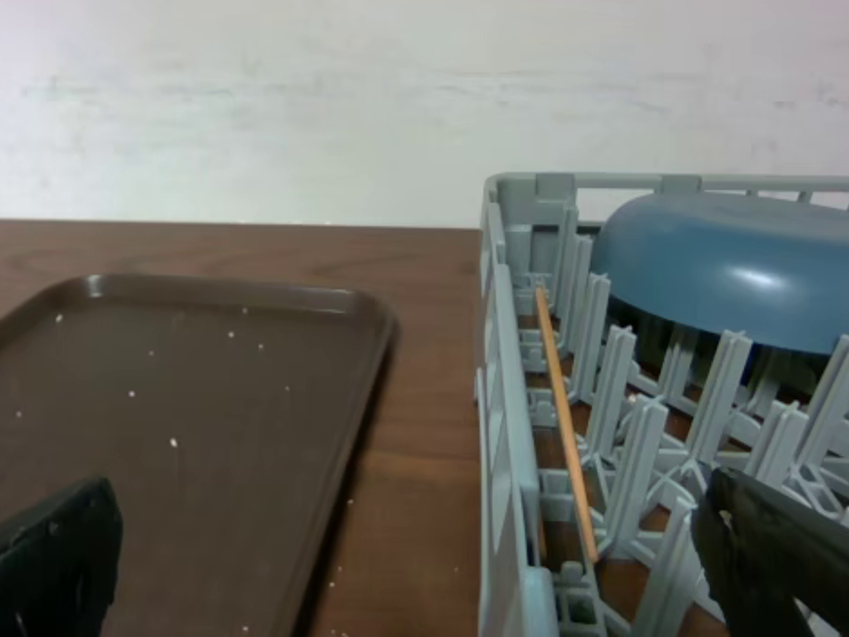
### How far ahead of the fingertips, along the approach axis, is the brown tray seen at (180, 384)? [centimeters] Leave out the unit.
26.6

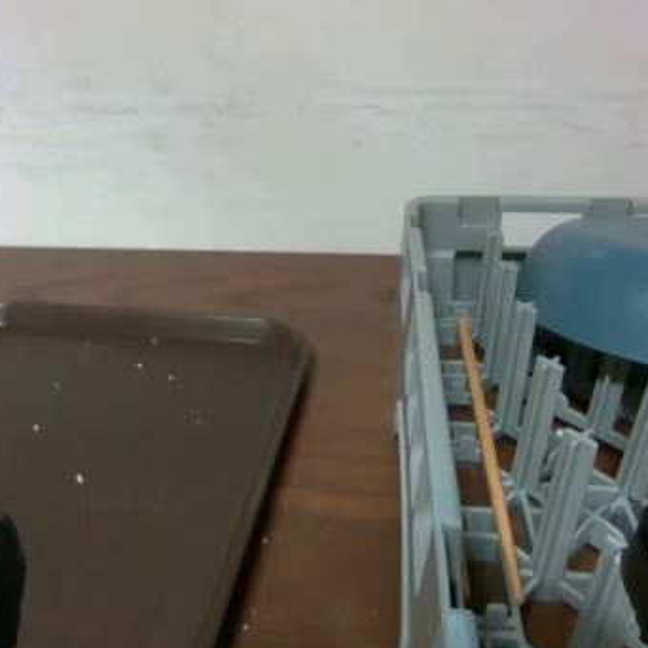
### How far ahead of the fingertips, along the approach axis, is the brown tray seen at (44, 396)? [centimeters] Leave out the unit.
28.9

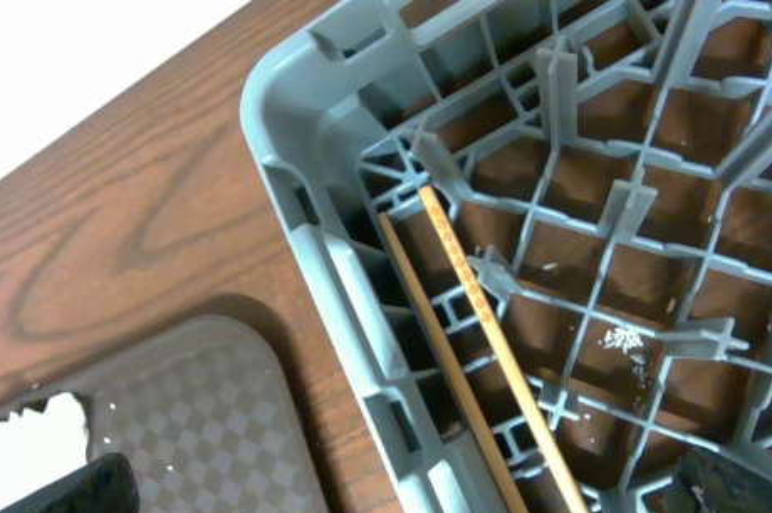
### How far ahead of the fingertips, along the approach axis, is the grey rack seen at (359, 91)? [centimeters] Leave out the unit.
18.7

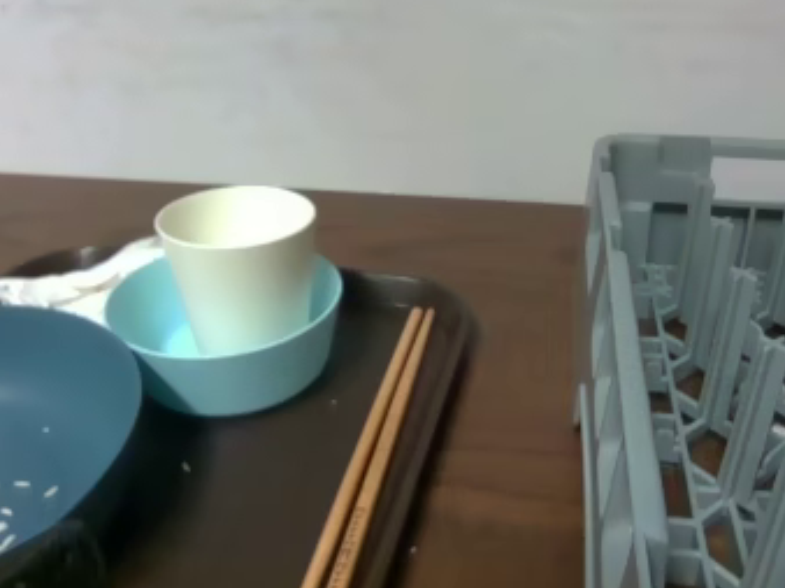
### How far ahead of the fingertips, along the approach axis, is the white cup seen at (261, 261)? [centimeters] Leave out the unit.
25.1

